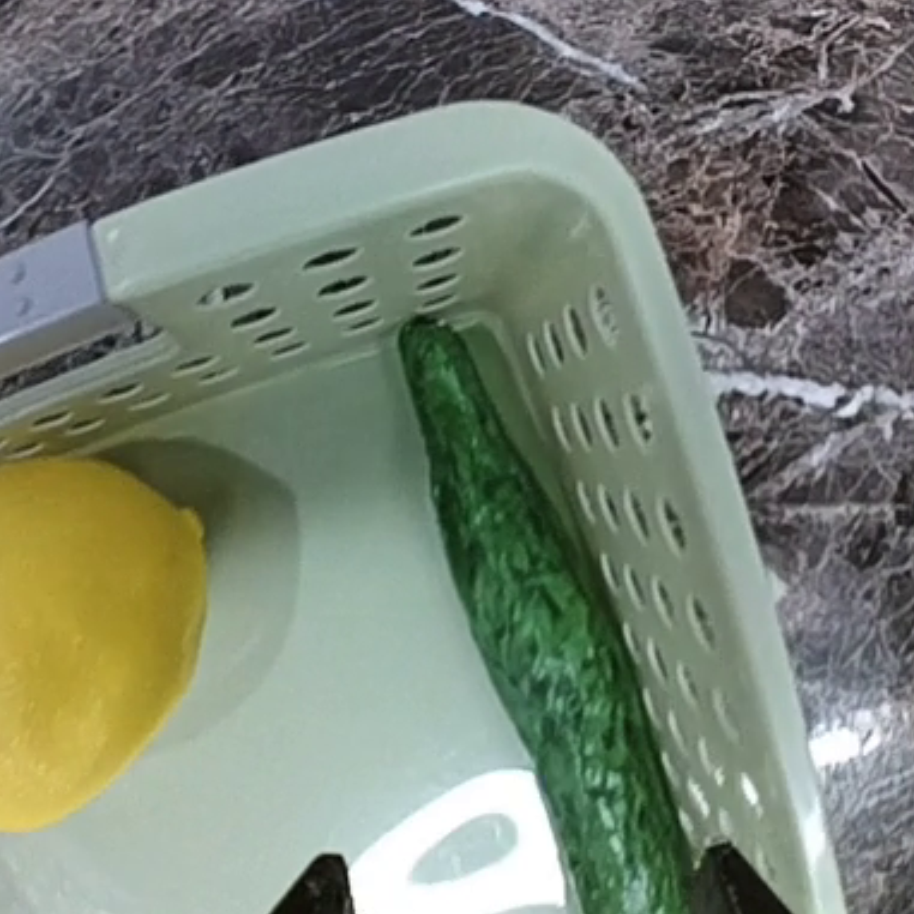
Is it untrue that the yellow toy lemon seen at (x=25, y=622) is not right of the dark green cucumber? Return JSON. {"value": "no"}
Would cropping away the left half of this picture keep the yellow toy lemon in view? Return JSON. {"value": "no"}
